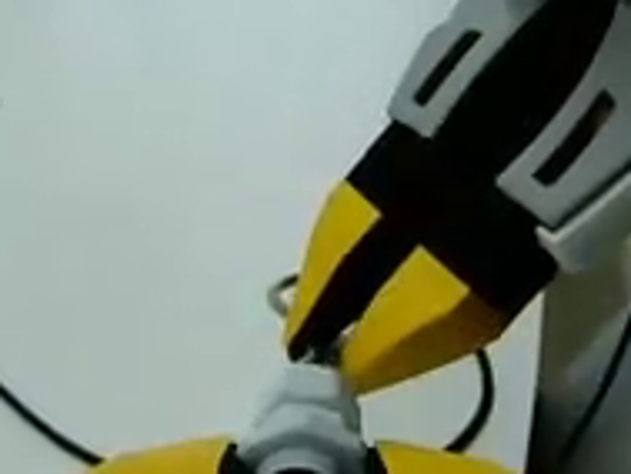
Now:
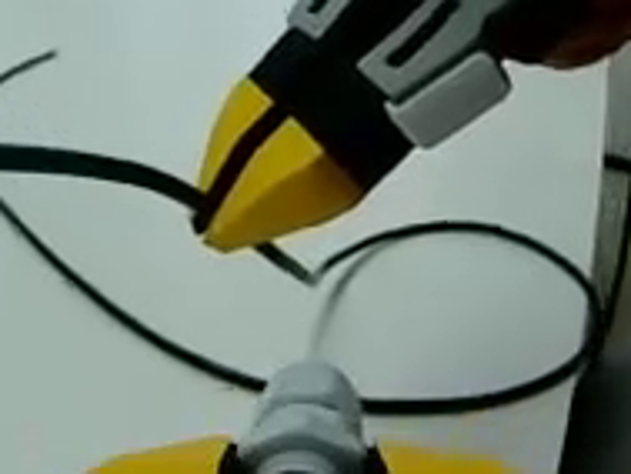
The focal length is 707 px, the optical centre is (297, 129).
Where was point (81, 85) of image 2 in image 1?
[23, 134]
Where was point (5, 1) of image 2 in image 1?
out of view
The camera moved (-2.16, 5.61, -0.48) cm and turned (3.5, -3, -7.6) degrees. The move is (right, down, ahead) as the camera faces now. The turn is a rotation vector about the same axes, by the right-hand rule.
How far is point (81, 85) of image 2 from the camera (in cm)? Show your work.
In image 1: (23, 134)
Lens distortion: too large to triangulate
Depth by eye ≈ 68.0 cm
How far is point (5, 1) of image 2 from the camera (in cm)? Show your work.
In image 1: out of view, so can't triangulate
Depth by eye ≈ 93.6 cm
